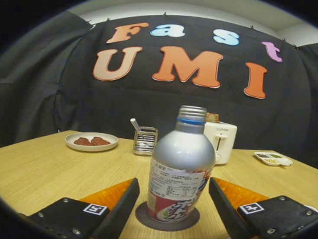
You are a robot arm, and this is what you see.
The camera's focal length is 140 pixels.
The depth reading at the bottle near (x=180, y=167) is 12.9 centimetres.
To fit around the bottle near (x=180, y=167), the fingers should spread 6.5 centimetres.
